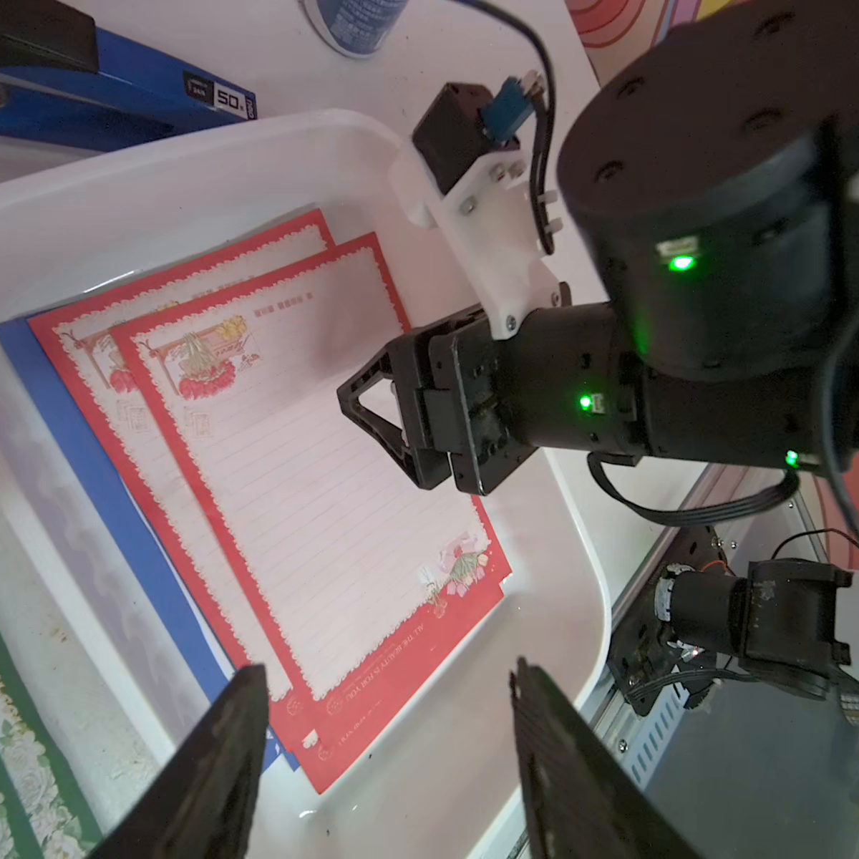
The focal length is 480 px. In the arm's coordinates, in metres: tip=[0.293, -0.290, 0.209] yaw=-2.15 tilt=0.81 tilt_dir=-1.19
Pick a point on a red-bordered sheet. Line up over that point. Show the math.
Red-bordered sheet: pixel (371, 565)
Going straight down, the gripper lands at: (205, 577)
Error right in the image ≈ 0.101 m
Error up in the image ≈ 0.000 m
Image right, in the arm's axes = (cos(yaw), sin(yaw)) = (cos(-2.15), sin(-2.15)) = (-0.547, -0.837)
Image up, in the arm's axes = (-sin(yaw), cos(yaw)) = (0.837, -0.547)
Move = error right × image right + error up × image up = 0.101 × (-0.547, -0.837) + 0.000 × (0.837, -0.547) = (-0.055, -0.085) m
New position = tip + move = (0.293, -0.290) + (-0.055, -0.085) = (0.238, -0.375) m
Length of the move = √((-0.055)² + (-0.085)²) = 0.101 m
Lined up before moving (within 0.02 m)? 0.101 ≥ 0.02, so no
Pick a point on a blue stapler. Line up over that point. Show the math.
Blue stapler: pixel (23, 69)
Going straight down, the gripper lands at: (205, 577)
Error right in the image ≈ -0.095 m
Error up in the image ≈ 0.214 m
Image right, in the arm's axes = (cos(yaw), sin(yaw)) = (cos(-2.15), sin(-2.15)) = (-0.547, -0.837)
Image up, in the arm's axes = (-sin(yaw), cos(yaw)) = (0.837, -0.547)
Move = error right × image right + error up × image up = -0.095 × (-0.547, -0.837) + 0.214 × (0.837, -0.547) = (0.231, -0.038) m
New position = tip + move = (0.293, -0.290) + (0.231, -0.038) = (0.524, -0.328) m
Length of the move = √(0.231² + (-0.038)²) = 0.234 m
Lined up before moving (within 0.02 m)? 0.234 ≥ 0.02, so no
